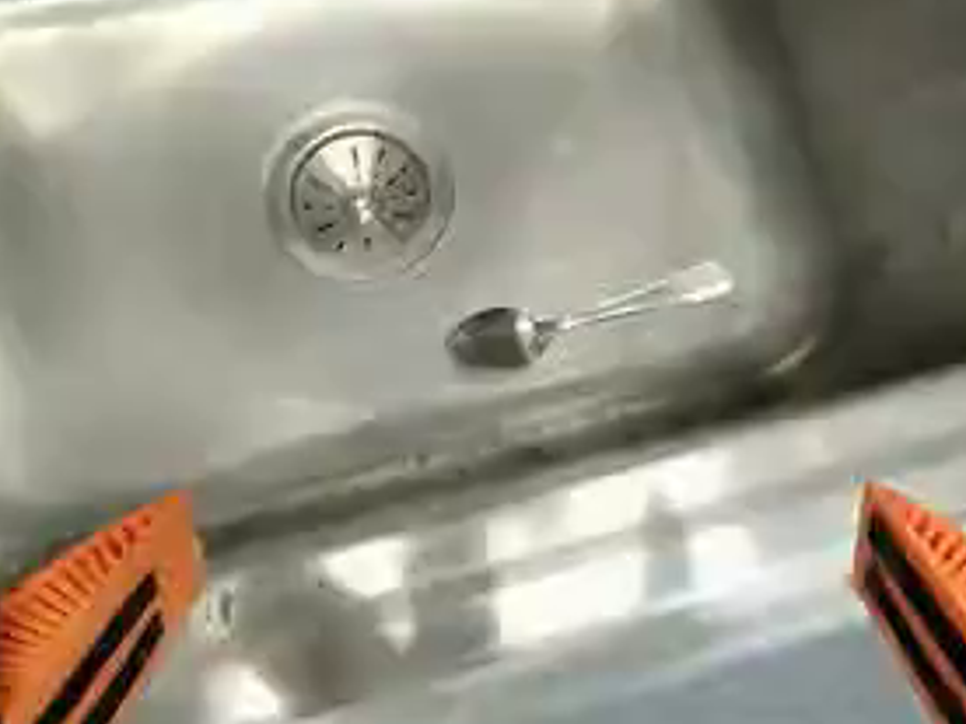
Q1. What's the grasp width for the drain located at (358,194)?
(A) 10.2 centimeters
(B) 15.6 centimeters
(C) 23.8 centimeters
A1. A

